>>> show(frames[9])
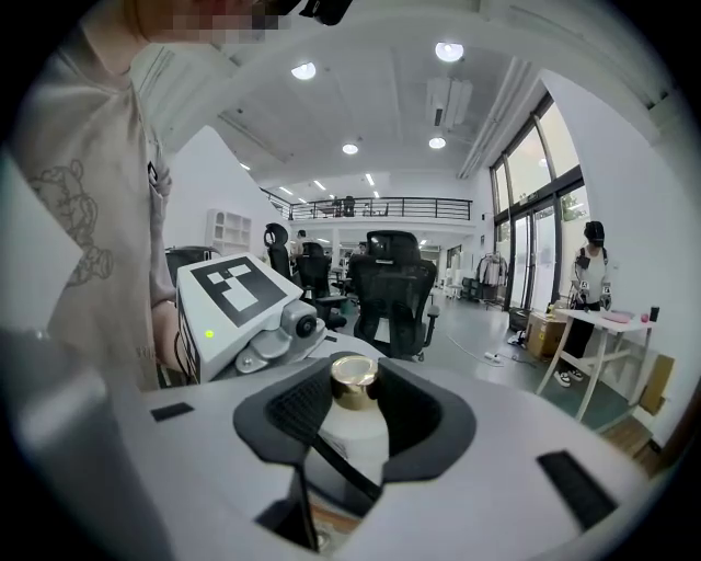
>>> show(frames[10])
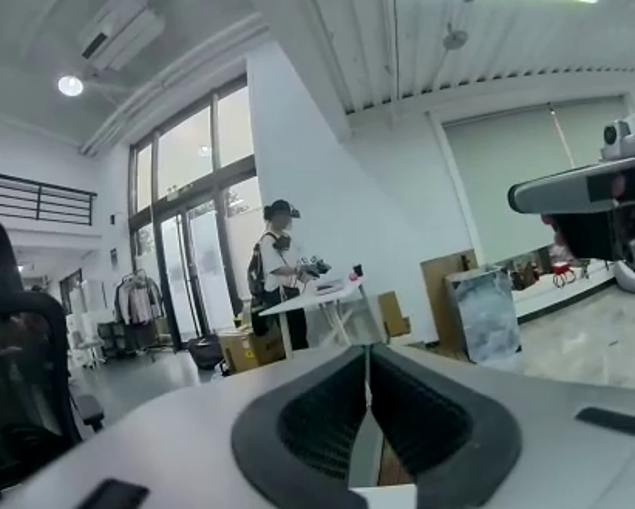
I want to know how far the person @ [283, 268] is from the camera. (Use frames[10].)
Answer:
around 1.87 metres
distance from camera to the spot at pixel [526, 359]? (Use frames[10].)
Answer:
around 1.39 metres
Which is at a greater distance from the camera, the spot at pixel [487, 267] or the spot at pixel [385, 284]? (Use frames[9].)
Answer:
the spot at pixel [487, 267]
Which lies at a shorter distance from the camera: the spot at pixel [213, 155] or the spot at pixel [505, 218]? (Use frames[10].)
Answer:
the spot at pixel [505, 218]
